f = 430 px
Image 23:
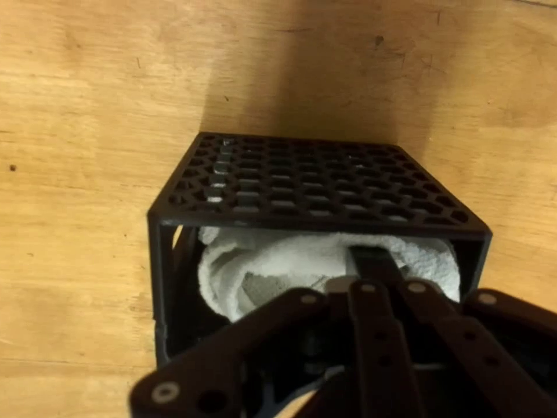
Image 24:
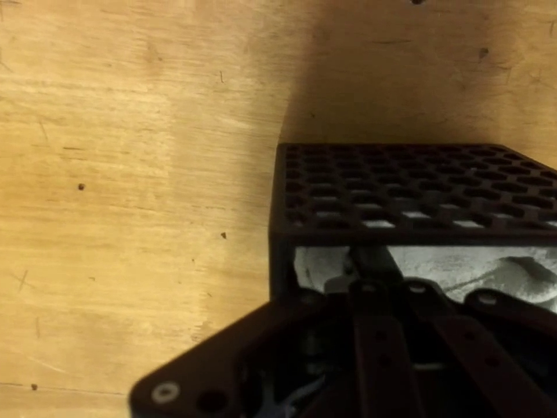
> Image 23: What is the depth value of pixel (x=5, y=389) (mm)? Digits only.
366
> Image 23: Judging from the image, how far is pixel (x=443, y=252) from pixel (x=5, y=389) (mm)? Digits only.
381
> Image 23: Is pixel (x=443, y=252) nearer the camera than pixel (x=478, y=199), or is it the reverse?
pixel (x=443, y=252)
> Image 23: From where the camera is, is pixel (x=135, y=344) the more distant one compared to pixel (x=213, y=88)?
Yes
